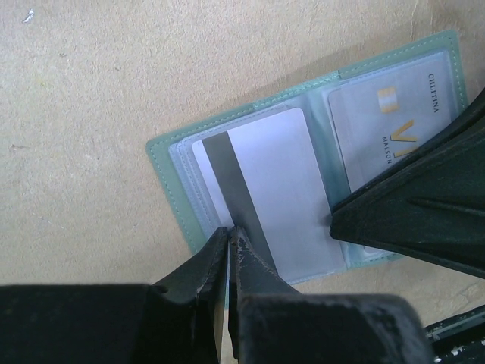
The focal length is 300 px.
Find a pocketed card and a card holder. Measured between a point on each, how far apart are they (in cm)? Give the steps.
Pocketed card: pixel (260, 171), depth ≈ 14.6 cm
Card holder: pixel (339, 102), depth ≈ 14.1 cm
Difference in the image plane ≈ 5.0 cm
Depth difference = 14.6 - 14.1 = 0.5 cm
Total distance = √(difference in the image plane² + depth difference²) = √(5.0² + 0.5²) = 5.0 cm
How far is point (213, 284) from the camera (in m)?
0.078
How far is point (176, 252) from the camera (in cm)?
16.3
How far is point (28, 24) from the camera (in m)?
0.133
